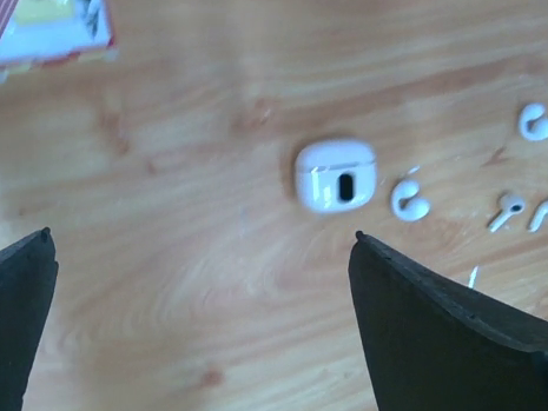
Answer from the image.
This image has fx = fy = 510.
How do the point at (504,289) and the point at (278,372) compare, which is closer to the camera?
point at (278,372)
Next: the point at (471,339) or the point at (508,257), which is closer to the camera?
point at (471,339)
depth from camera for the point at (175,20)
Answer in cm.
28.5
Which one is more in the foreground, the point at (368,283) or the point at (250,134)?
point at (368,283)
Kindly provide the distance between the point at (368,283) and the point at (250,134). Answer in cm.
19.3
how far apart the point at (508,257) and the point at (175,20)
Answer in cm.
31.1
